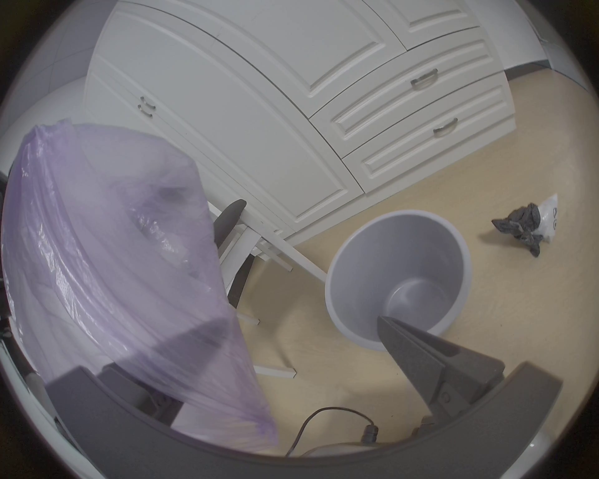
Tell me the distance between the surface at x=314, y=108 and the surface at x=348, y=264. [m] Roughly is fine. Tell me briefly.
Taking depth into account, the surface at x=314, y=108 and the surface at x=348, y=264 are 0.49 m apart.
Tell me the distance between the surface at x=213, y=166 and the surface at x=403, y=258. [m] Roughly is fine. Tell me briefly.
Taking depth into account, the surface at x=213, y=166 and the surface at x=403, y=258 are 0.78 m apart.
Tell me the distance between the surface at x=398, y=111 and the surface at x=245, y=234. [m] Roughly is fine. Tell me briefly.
Taking depth into account, the surface at x=398, y=111 and the surface at x=245, y=234 are 0.59 m apart.
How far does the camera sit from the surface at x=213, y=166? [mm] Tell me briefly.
Seen from the camera, the surface at x=213, y=166 lies at a depth of 625 mm.
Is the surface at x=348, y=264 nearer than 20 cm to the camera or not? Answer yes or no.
No.
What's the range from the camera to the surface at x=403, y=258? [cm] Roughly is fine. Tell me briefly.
Measured from the camera, the surface at x=403, y=258 is 32 cm away.
